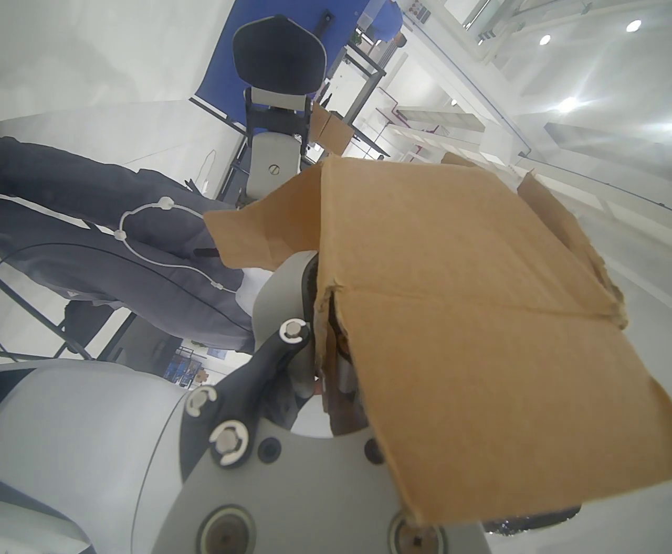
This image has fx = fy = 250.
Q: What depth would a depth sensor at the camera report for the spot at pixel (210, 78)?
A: 0.456 meters
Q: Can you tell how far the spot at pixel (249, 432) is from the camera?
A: 0.064 meters
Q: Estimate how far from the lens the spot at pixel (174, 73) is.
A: 0.350 meters
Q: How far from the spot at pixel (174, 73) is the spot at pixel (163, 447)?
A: 0.510 meters
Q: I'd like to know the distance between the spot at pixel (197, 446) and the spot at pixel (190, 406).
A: 0.010 meters
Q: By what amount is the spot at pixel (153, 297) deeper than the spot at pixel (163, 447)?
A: 0.365 meters
